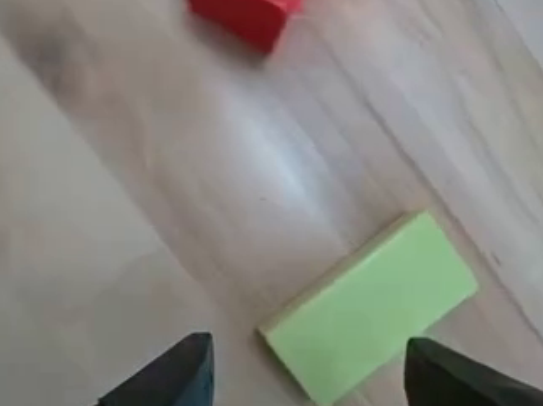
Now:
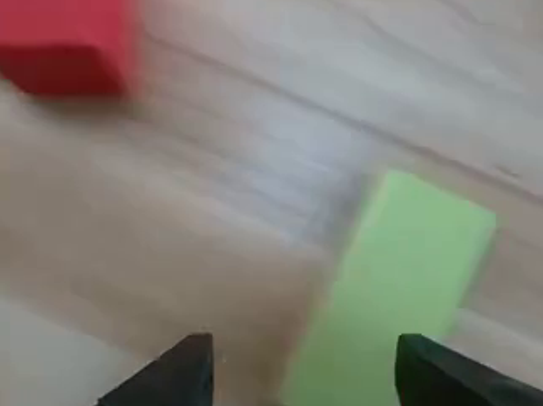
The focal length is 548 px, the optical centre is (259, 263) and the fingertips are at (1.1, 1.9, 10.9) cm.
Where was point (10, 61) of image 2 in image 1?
out of view
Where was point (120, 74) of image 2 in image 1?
[278, 39]
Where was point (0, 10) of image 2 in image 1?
out of view
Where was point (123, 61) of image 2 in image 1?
[284, 30]
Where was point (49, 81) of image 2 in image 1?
[221, 12]
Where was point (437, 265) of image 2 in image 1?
[421, 300]
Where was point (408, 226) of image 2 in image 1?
[417, 263]
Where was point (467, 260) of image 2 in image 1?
[443, 308]
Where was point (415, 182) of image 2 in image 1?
[439, 236]
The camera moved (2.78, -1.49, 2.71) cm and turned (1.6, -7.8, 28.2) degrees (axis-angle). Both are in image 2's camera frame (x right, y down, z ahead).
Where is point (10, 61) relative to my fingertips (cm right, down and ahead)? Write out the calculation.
Same point in image 1: out of view, so can't triangulate
Depth by eye ≈ 11.8 cm
Right of the camera = (x − centre x) × depth / focal length = (10 − 259) × 11.8 / 548 = -5.4 cm
Down from the camera = (y − centre y) × depth / focal length = (61 − 263) × 11.8 / 548 = -4.3 cm
From the fingertips = (right, down, depth) − fingertips = (-5.4, -4.3, 11.8) − (1.1, 1.9, 10.9) = (-6.5, -6.2, 0.9) cm
Is that point where the fingertips would close? no
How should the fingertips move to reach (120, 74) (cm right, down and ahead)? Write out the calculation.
Same point in image 1: (278, 39)
Lens distortion: small
With the camera's turn undone = (278, 39) rotated by (-1.6, 7.8, -28.2) degrees = (246, 56)
Parallax in x = 246 − 120 = 126 px
Pixels from centre = 246 − 259 = -13 px
Depth = (focal length × move right − pixels from centre × move ahead) / parallax = (548 × 2.78 − (-13) × 2.71) / 126 = (1523.44 − (-35.23)) / 126 = 1558.67 / 126 = 12.4 cm
Right of the camera = (x − centre x) × depth / focal length = (120 − 259) × 12.4 / 548 = -3.1 cm
Down from the camera = (y − centre y) × depth / focal length = (74 − 263) × 12.4 / 548 = -4.3 cm
From the fingertips = (right, down, depth) − fingertips = (-3.1, -4.3, 12.4) − (1.1, 1.9, 10.9) = (-4.2, -6.2, 1.5) cm
Is that point where the fingertips would close? no
